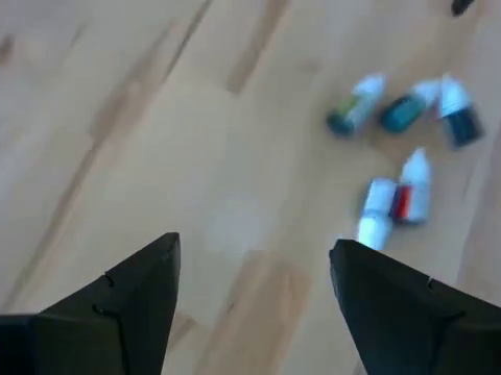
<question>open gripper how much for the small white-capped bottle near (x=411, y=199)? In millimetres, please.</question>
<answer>19</answer>
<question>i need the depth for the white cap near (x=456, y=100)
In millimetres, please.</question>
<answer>220</answer>
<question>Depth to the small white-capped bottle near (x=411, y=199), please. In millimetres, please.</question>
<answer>199</answer>
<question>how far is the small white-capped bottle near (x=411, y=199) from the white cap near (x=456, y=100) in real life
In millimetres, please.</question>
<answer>80</answer>
